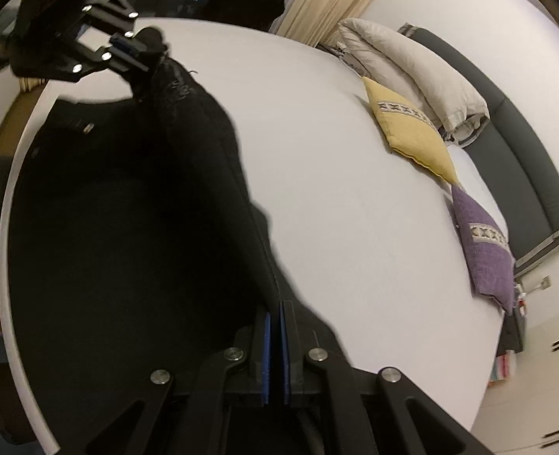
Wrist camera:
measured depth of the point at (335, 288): 299 mm.
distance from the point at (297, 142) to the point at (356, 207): 159 mm.
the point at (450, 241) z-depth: 565 mm.
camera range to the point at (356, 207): 407 mm.
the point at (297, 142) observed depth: 428 mm.
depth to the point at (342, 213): 380 mm.
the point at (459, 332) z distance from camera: 394 mm.
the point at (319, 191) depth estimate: 381 mm.
